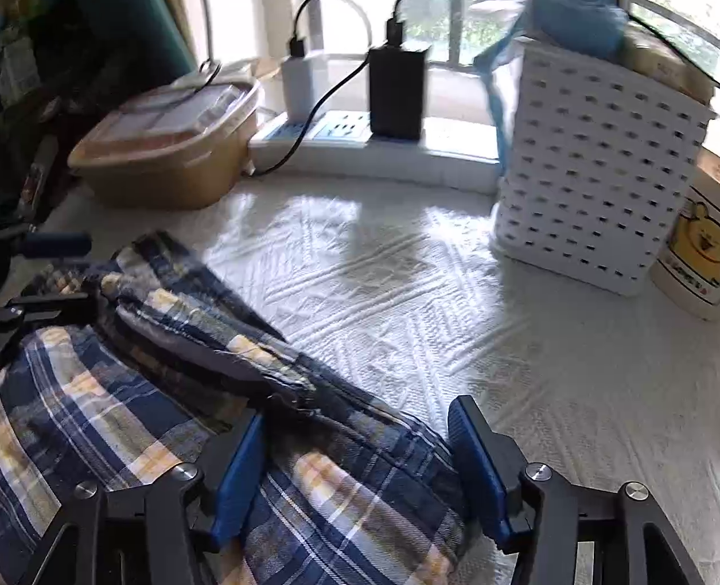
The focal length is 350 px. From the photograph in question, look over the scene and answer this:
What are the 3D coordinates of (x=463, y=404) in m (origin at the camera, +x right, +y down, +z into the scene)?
(0.032, 0.034, 0.103)

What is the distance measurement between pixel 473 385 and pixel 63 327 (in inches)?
7.76

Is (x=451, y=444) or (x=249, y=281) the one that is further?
(x=249, y=281)

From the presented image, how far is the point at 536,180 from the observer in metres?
0.143

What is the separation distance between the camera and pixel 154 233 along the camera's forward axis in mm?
186

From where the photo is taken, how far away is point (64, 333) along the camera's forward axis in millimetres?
127

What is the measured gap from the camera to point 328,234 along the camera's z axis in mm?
198

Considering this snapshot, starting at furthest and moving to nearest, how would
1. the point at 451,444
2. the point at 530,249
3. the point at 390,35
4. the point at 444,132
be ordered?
the point at 444,132, the point at 390,35, the point at 530,249, the point at 451,444

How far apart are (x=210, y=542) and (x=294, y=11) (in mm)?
2022

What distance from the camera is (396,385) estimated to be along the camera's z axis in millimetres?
133

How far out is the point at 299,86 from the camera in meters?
0.239

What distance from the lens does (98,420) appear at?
0.096 m

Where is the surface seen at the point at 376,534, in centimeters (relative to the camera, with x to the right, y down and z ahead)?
(0.4, 5.8, 7.0)

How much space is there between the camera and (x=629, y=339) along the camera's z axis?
5.34 inches

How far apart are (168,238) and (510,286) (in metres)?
0.191

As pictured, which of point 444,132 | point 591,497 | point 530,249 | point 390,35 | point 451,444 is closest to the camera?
point 591,497

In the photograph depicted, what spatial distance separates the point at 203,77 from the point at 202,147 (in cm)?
12.9

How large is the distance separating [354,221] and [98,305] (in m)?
0.145

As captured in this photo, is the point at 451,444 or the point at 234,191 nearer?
the point at 451,444

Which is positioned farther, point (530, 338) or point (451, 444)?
point (530, 338)

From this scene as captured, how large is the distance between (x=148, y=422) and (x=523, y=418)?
0.137 metres

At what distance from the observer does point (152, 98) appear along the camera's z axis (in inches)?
9.44

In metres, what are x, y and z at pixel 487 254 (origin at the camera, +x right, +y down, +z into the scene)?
(0.068, -0.021, 0.180)
